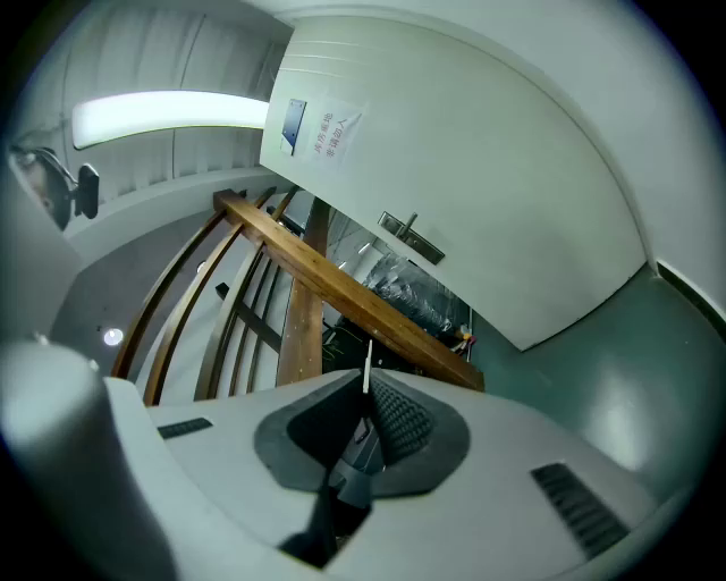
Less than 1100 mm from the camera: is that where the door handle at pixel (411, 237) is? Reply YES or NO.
YES
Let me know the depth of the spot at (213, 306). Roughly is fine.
177 cm
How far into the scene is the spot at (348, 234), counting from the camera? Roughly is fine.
456 cm
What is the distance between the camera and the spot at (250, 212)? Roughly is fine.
100 cm
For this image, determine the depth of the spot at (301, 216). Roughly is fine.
378 cm
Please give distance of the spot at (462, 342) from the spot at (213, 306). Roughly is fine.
283 cm
